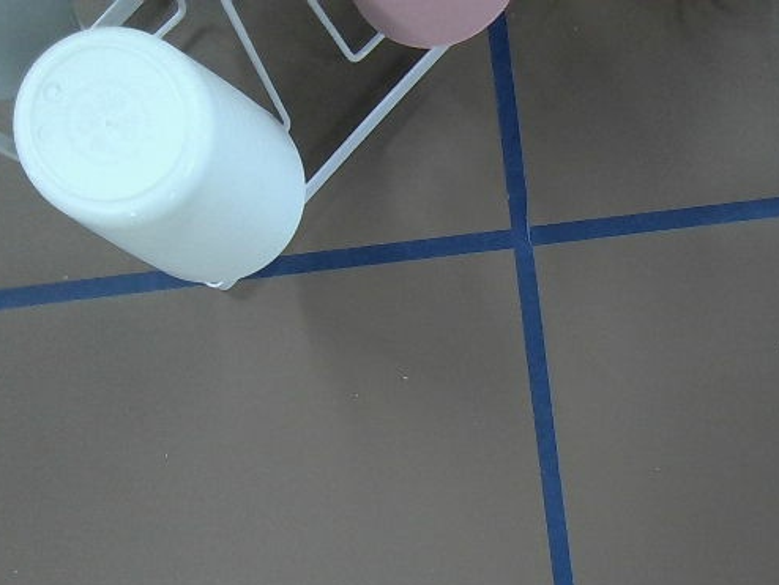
Operator: Turn the picture upside down. Is the pink cup at 440,24 now to the left or right of the white cup at 134,141?
Robot: left
Operator: To grab the pink cup at 440,24 from the side while staying clear of the white cup at 134,141, approach from its right or left side, camera's view?
Robot: right
